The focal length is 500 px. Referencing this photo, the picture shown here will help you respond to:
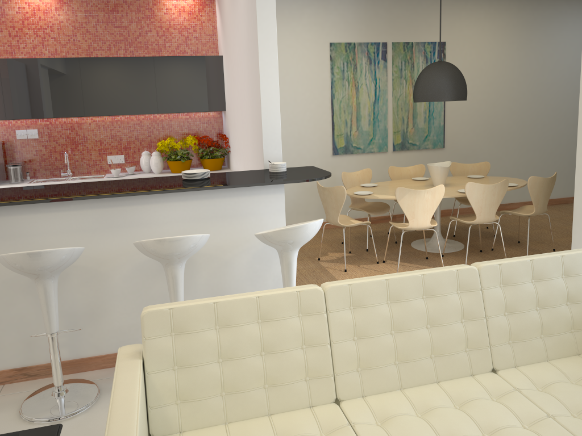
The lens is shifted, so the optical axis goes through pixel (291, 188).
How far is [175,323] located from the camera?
6.78 feet

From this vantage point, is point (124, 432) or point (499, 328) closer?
point (124, 432)

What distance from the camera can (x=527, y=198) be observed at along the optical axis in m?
7.88

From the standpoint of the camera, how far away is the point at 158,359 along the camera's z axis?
2.03m

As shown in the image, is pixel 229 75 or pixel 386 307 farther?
pixel 229 75

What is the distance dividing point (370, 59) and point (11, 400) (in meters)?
5.61

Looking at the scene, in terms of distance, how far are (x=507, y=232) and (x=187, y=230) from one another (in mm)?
4666

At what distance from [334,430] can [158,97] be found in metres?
4.72

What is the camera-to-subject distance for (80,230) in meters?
3.27

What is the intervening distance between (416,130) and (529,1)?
2.57 meters

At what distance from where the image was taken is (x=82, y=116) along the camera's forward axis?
5.72 m

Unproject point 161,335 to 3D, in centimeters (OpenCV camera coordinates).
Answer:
(-53, 60, 205)

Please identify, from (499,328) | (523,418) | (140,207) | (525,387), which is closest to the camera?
(523,418)

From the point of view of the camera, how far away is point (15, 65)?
5.48m

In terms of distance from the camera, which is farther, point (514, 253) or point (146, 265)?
point (514, 253)

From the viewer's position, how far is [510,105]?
755 cm

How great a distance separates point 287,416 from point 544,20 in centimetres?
744

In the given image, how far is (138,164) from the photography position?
630cm

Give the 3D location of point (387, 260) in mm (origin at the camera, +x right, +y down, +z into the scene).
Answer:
(1067, 800, 5541)

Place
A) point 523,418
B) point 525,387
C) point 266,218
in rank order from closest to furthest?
point 523,418 → point 525,387 → point 266,218

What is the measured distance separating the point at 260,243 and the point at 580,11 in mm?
6838

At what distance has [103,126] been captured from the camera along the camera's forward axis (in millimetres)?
6128

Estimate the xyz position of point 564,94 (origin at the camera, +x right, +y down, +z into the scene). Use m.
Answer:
(4.23, -1.45, 7.77)
